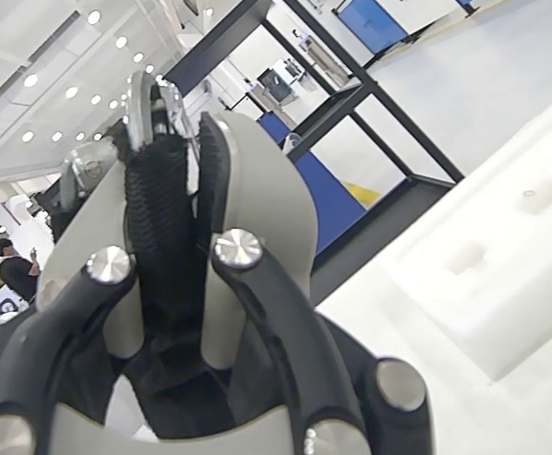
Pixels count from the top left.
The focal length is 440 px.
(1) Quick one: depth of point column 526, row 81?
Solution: 232.2 cm
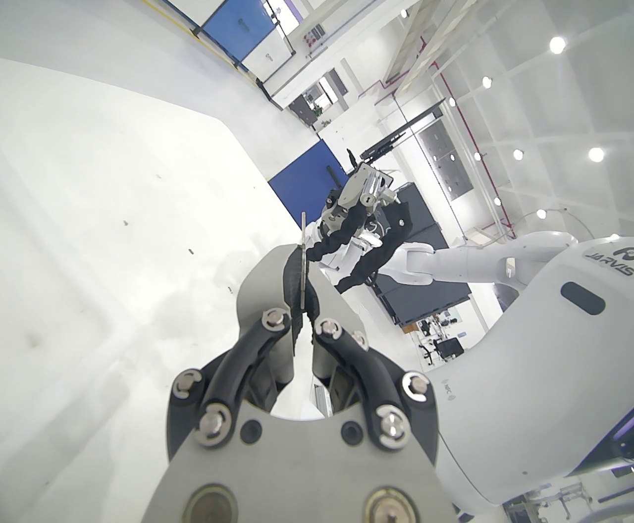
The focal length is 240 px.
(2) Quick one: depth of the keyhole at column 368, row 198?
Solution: 29.6 cm
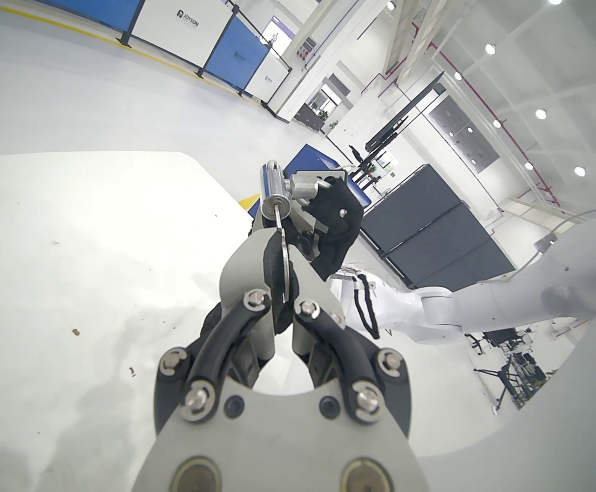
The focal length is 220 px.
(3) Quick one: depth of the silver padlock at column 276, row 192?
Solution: 15.9 cm
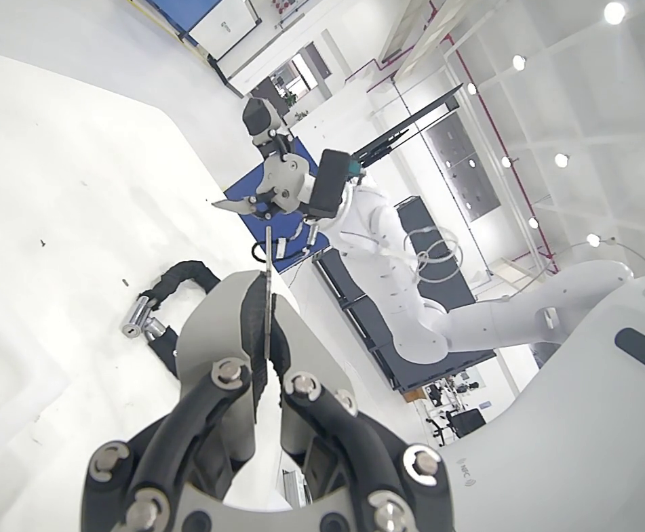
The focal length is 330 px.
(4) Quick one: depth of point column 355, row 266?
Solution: 53.7 cm
